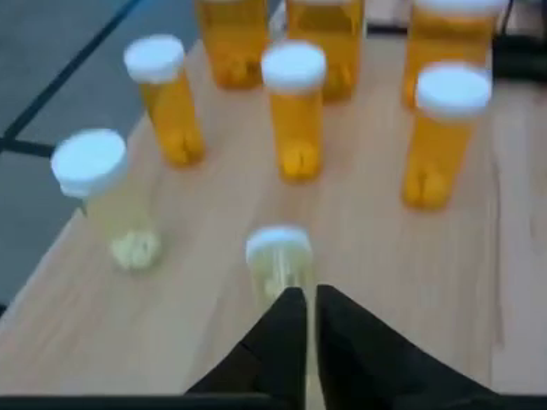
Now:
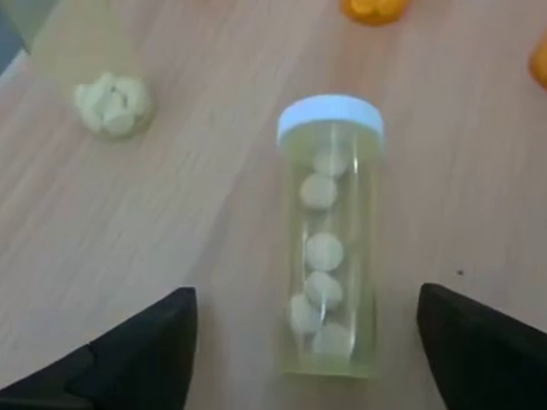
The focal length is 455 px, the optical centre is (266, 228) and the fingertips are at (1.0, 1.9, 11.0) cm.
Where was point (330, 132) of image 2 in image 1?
[279, 252]
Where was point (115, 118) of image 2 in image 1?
[138, 258]
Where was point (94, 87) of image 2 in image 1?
[124, 241]
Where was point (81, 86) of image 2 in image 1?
[115, 241]
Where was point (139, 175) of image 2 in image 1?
[157, 293]
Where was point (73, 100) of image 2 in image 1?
[111, 250]
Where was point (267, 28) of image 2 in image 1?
[233, 192]
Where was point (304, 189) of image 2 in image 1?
[267, 287]
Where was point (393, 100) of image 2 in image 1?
[319, 225]
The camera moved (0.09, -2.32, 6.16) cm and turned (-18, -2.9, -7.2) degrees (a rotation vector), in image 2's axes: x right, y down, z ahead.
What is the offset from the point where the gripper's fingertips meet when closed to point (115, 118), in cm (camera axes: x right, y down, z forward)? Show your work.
Match in image 1: (138, 258)
Lens distortion: small
Corrected for the turn = (138, 258) rotated by (18, 2.9, 7.2) degrees = (165, 98)
Disparity in x = 165 - 115 = 50 px
Pixels from centre = 165 - 266 = -101 px
Depth = (focal length × move right - pixels from centre × move ahead) / disparity = (455 × 0.09 - (-101) × 6.16) / 50 = (40.95 - (-622.16)) / 50 = 663.11 / 50 = 13.3 cm
Right of the camera = (x - centre x) × depth / focal length = (115 - 266) × 13.3 / 455 = -4.4 cm
Down from the camera = (y - centre y) × depth / focal length = (118 - 228) × 13.3 / 455 = -3.2 cm
Offset = (right, down, depth) - fingertips = (-4.4, -3.2, 13.3) - (1.0, 1.9, 11.0) = (-5.4, -5.1, 2.3) cm
Between the fingers? no
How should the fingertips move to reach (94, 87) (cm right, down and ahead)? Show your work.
Match in image 1: (124, 241)
Lens distortion: small
Corrected for the turn = (124, 241) rotated by (18, 2.9, 7.2) degrees = (152, 78)
Disparity in x = 152 - 94 = 58 px
Pixels from centre = 152 - 266 = -114 px
Depth = (focal length × move right - pixels from centre × move ahead) / disparity = (455 × 0.09 - (-114) × 6.16) / 58 = (40.95 - (-702.24)) / 58 = 743.19 / 58 = 12.8 cm
Right of the camera = (x - centre x) × depth / focal length = (94 - 266) × 12.8 / 455 = -4.8 cm
Down from the camera = (y - centre y) × depth / focal length = (87 - 228) × 12.8 / 455 = -4.0 cm
Offset = (right, down, depth) - fingertips = (-4.8, -4.0, 12.8) - (1.0, 1.9, 11.0) = (-5.8, -5.9, 1.8) cm
Between the fingers? no
